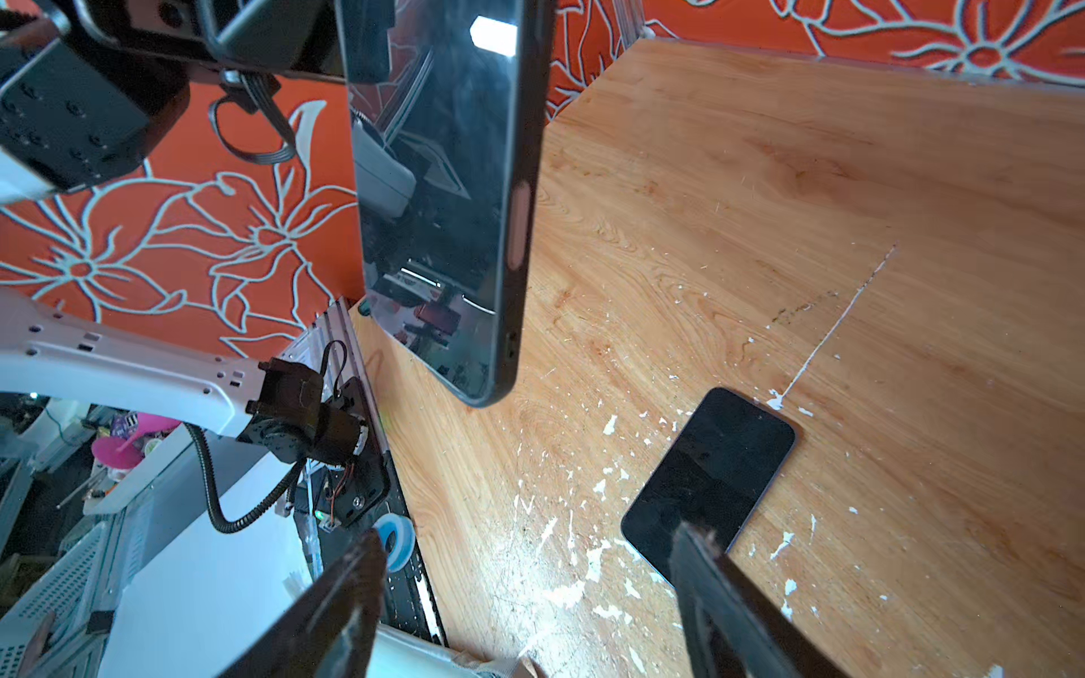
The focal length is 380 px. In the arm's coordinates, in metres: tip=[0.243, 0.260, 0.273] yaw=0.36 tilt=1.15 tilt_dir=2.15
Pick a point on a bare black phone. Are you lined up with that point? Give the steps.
Bare black phone: at (707, 476)
Where the gripper would land if lowered straight down: (679, 597)
Offset right in the picture ≈ 0.041 m
Offset up in the picture ≈ 0.074 m
Picture right, in the arm's axes = (cos(yaw), sin(yaw)) = (cos(0.36), sin(0.36)) = (0.936, 0.352)
Picture up, in the arm's axes = (-sin(yaw), cos(yaw)) = (-0.352, 0.936)
Move = offset right * picture right + offset up * picture up = 0.041 * (0.936, 0.352) + 0.074 * (-0.352, 0.936) = (0.012, 0.084) m
Target = tip + move = (0.243, 0.260) + (0.012, 0.084) = (0.255, 0.344) m
Distance to move = sqrt(0.012^2 + 0.084^2) = 0.085 m
Lined up (within 0.02 m)? 0.085 >= 0.02, so no
